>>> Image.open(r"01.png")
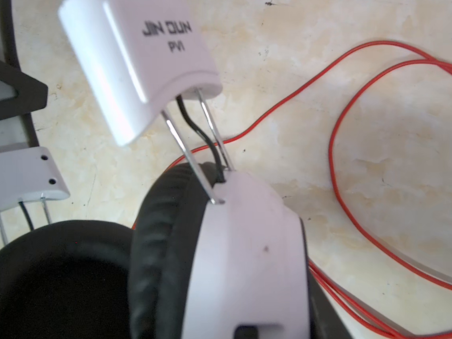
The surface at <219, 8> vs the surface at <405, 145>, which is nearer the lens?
The surface at <405, 145>

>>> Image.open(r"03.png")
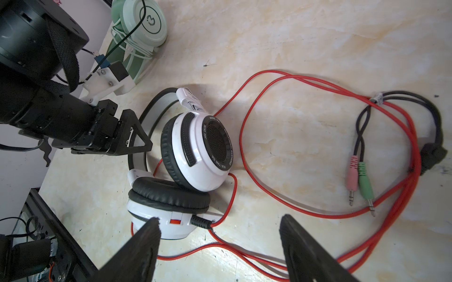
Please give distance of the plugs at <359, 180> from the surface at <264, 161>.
9.8 centimetres

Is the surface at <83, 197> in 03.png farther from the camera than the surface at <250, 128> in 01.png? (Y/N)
Y

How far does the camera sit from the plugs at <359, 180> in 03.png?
16.1 centimetres

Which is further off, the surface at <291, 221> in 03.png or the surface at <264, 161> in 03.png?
The surface at <264, 161> in 03.png

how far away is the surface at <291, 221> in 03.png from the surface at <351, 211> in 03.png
12.9 centimetres

